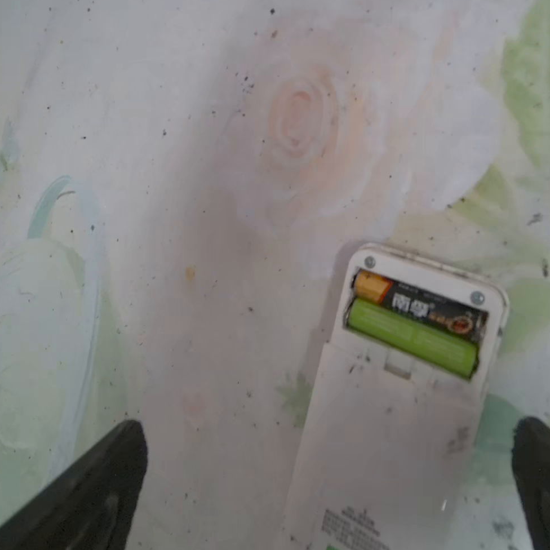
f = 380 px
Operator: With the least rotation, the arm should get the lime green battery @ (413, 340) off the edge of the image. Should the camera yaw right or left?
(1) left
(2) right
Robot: 1
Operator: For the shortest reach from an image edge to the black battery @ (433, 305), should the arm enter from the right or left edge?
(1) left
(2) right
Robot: 2
